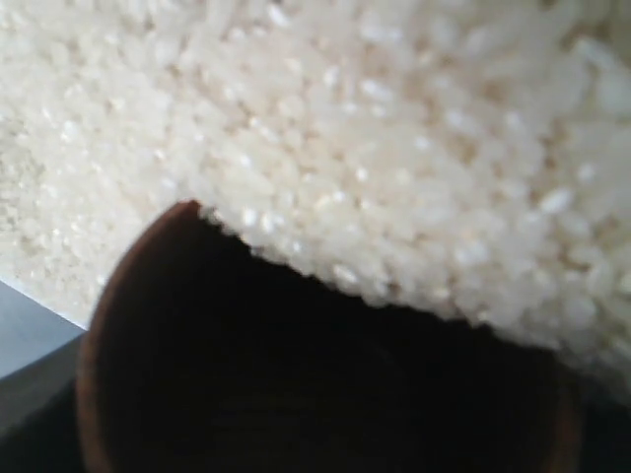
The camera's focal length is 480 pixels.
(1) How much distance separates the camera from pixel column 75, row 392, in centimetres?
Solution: 7.3 cm
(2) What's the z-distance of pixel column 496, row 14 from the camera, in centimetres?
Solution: 4.3 cm
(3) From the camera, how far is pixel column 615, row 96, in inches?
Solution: 1.8 in
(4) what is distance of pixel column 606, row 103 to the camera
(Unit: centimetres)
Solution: 4.6 cm
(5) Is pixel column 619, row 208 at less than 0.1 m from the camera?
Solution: Yes
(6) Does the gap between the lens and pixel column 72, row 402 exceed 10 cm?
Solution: No
